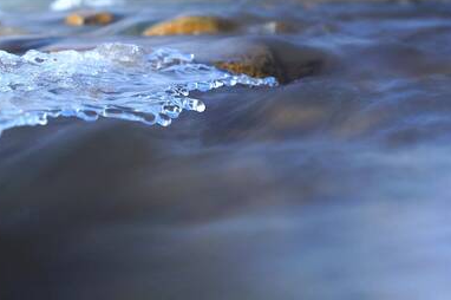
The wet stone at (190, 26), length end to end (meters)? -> 0.242
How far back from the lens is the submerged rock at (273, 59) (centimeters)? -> 150.7
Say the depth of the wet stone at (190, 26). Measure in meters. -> 2.046
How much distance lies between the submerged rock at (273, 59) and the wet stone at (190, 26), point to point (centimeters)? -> 58.2
